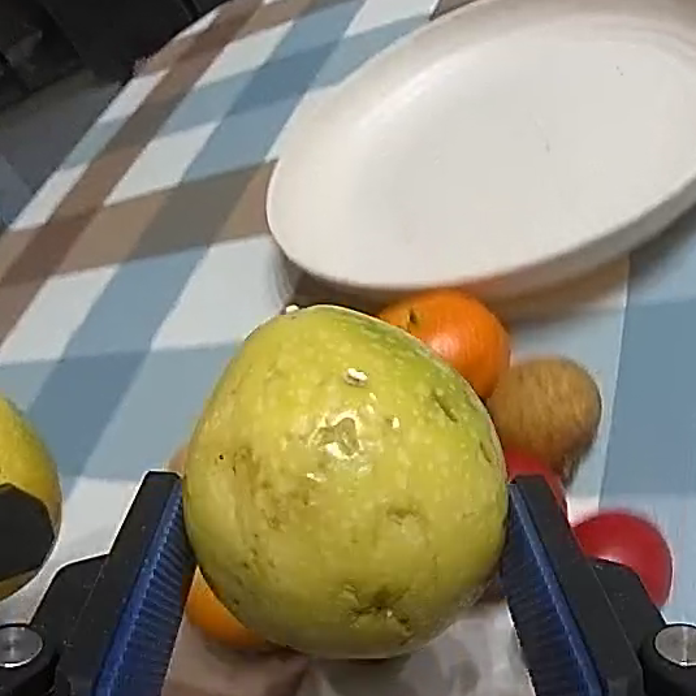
Operator: To reach the red tomato @ (x=614, y=535), which vertical direction in the picture must the brown kiwi-like fruit @ (x=549, y=406) travel?
[A] up
[B] down
Robot: B
Operator: Regarding the picture, is the brown kiwi-like fruit @ (x=549, y=406) down or up from the plate @ (x=549, y=124)?
[A] down
[B] up
Robot: A
Operator: State which way the plate @ (x=549, y=124) must move sideways for it to be horizontally centred in the photo.
[A] left
[B] right
Robot: A
Operator: quick depth q: does the red tomato @ (x=614, y=535) need to go farther from the cam or closer to the cam to get to the plate @ (x=549, y=124)?
[A] farther
[B] closer
Robot: A
